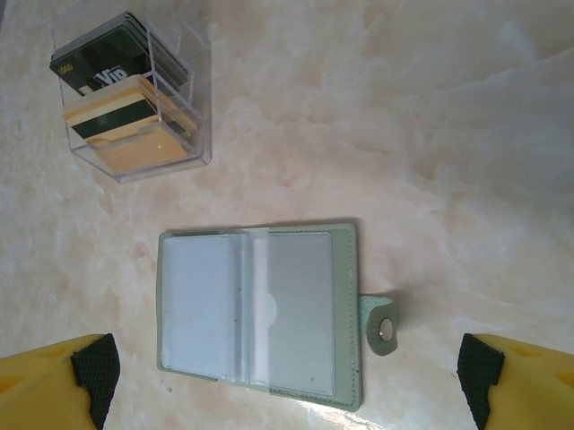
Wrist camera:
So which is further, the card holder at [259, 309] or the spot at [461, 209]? The card holder at [259, 309].
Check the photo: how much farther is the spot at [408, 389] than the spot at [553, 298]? Around 26 mm.
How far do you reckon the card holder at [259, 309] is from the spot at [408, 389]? Around 96 mm.
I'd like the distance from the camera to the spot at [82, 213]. Around 335 mm.
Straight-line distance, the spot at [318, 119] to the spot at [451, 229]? Around 103 mm.
